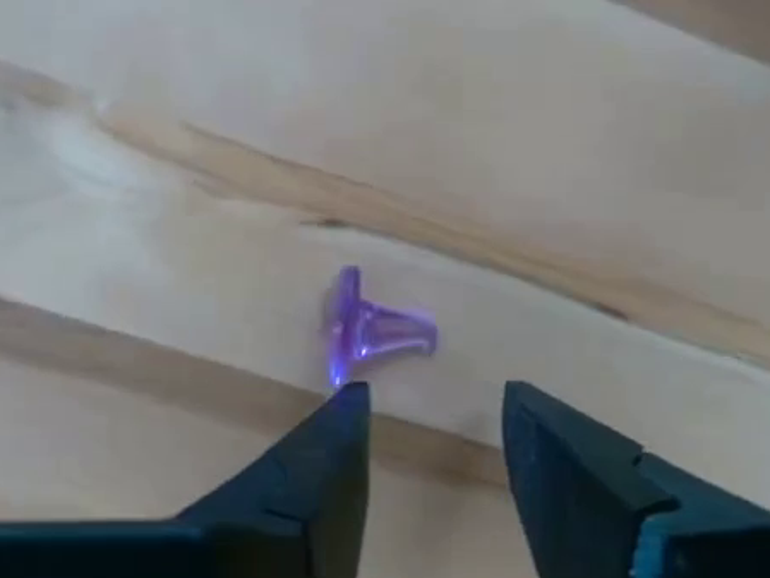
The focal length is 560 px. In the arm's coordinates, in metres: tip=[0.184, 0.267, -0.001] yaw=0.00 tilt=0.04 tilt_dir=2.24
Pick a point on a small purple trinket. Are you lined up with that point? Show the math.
Small purple trinket: at (374, 331)
Going straight down, the gripper lands at: (441, 383)
Gap right in the image ≈ -0.014 m
Gap up in the image ≈ 0.012 m
Image right, in the arm's axes = (cos(yaw), sin(yaw)) = (cos(0.00), sin(0.00)) = (1.000, 0.000)
Image up, in the arm's axes = (-sin(yaw), cos(yaw)) = (0.000, 1.000)
Move = gap right × image right + gap up × image up = -0.014 × (1.000, 0.000) + 0.012 × (0.000, 1.000) = (-0.014, 0.012) m
Target = tip + move = (0.184, 0.267) + (-0.014, 0.012) = (0.170, 0.279) m
Distance to move = √((-0.014)² + 0.012²) = 0.018 m
Lined up (within 0.02 m)? 0.018 < 0.02, so yes
